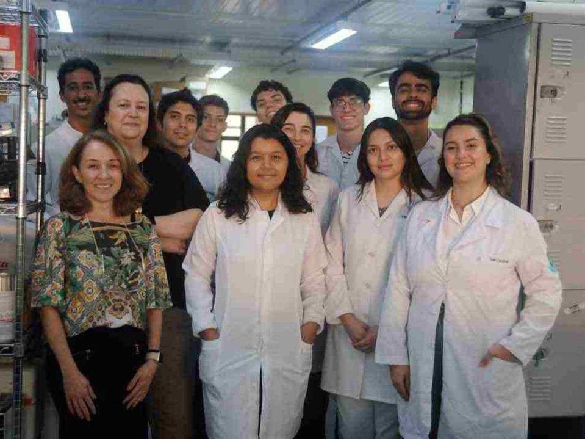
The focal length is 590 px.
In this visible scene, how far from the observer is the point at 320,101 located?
12.6 meters

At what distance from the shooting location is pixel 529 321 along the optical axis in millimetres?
2121

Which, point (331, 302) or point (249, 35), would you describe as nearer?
point (331, 302)

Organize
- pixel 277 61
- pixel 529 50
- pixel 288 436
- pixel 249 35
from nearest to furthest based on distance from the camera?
pixel 288 436, pixel 529 50, pixel 249 35, pixel 277 61

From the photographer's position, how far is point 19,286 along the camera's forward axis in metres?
2.05

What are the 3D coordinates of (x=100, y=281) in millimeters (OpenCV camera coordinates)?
(-662, 212, 2028)

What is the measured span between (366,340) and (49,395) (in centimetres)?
131

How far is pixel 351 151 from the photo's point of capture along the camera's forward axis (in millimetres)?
3521

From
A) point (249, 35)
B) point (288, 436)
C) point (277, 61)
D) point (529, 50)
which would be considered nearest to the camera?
point (288, 436)

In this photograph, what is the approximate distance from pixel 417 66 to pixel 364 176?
3.18ft

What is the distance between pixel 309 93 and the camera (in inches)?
498

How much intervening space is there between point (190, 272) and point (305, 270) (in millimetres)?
460

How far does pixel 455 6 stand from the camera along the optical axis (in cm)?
297

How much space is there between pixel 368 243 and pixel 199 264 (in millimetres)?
711

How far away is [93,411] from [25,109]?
106cm

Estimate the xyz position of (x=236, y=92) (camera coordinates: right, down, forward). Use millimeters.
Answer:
(-1166, -2633, 12258)

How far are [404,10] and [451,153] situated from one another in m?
5.19

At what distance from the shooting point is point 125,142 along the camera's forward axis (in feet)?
7.73

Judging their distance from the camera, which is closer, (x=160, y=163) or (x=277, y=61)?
(x=160, y=163)

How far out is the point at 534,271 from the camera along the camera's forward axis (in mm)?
2139

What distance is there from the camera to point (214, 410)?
2.27 meters

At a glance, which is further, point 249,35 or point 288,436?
point 249,35

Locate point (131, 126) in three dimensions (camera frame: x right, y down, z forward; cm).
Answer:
(-63, -37, 232)
